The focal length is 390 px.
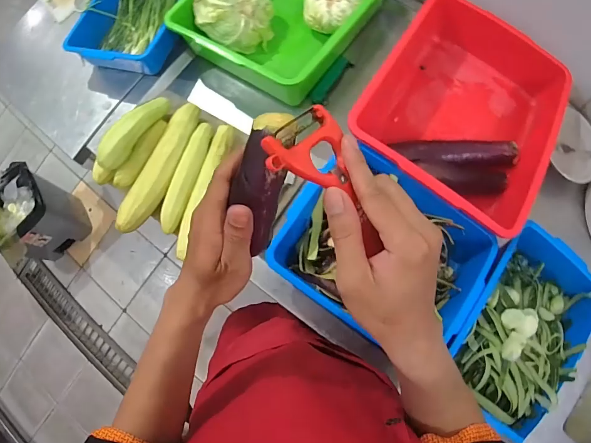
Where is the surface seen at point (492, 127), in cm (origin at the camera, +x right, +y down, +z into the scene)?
(38.9, -18.0, 66.5)

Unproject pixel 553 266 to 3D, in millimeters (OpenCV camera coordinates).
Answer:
(457, 74, 561)

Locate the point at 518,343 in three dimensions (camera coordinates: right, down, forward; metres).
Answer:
(0.356, 0.185, 0.511)

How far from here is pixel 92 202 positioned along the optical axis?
1590 millimetres

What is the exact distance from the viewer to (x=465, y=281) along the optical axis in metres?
0.571

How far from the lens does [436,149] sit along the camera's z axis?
2.125ft

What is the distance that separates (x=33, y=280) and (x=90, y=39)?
143.1 centimetres

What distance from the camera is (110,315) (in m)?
1.492

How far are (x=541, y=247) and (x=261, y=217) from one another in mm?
523

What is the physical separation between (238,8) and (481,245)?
1.957 feet

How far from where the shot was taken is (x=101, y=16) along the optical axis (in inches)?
27.51

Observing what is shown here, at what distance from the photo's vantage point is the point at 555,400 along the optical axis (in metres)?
0.474

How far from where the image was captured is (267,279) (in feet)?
2.022

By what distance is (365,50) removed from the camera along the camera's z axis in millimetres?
758

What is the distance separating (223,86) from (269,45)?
13.0 centimetres

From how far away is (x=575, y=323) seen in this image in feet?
1.815
